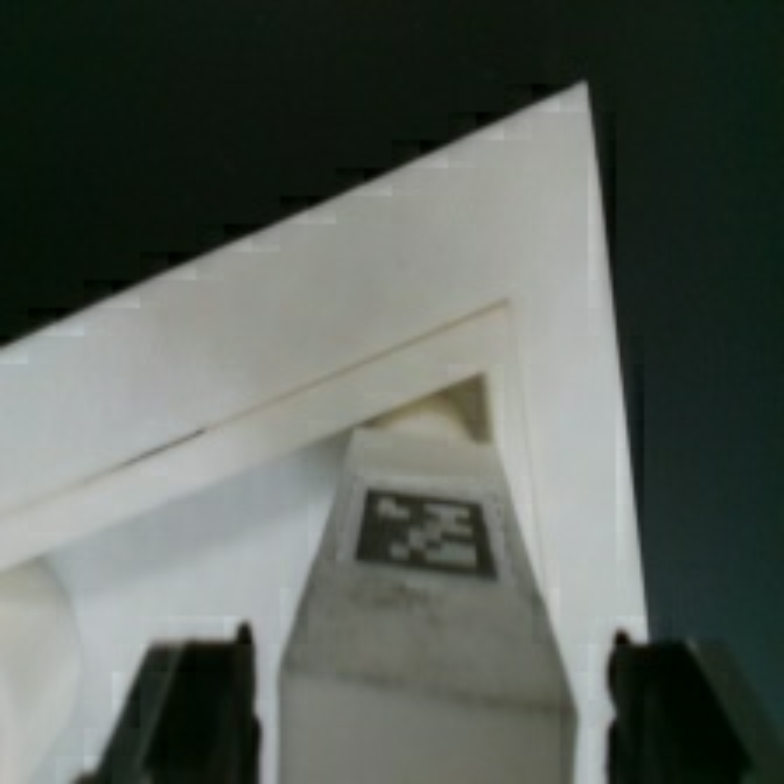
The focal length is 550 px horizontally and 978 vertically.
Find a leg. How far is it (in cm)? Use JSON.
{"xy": [432, 561], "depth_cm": 7.9}
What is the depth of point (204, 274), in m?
0.117
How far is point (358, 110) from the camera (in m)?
0.139
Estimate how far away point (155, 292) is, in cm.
11.7
